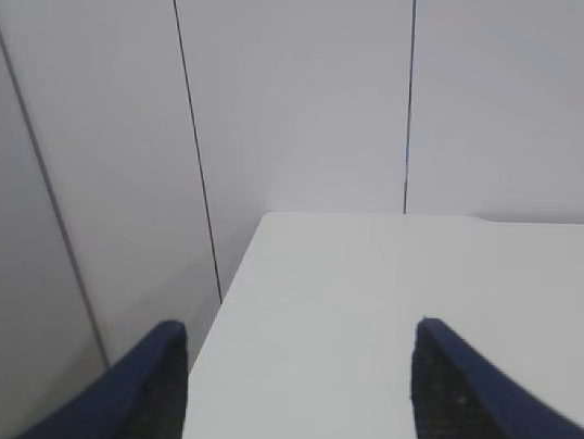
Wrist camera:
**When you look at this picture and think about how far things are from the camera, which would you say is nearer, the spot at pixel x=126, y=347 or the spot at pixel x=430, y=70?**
the spot at pixel x=430, y=70

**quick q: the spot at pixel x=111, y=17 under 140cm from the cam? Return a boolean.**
true

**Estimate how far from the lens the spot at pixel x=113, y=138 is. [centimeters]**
107.1cm

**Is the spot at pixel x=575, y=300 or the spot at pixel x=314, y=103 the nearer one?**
the spot at pixel x=575, y=300

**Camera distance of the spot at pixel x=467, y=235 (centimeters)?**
97.5cm

